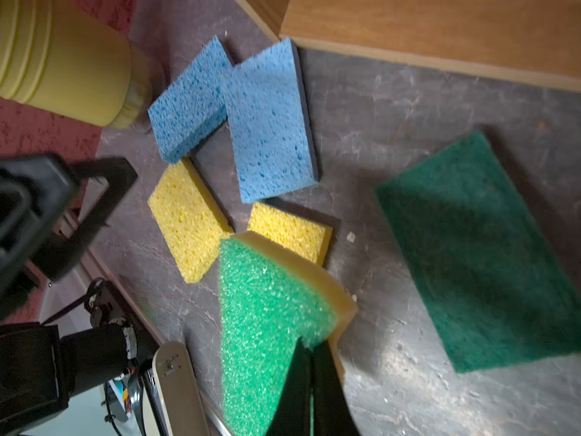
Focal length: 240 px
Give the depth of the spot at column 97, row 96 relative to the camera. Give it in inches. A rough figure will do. Looks like 11 inches.
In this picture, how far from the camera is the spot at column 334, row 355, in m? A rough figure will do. I'd estimate 0.09 meters.
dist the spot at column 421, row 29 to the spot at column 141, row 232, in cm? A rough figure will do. ~38 centimeters
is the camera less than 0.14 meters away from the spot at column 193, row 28 no
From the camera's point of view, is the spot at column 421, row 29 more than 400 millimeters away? no
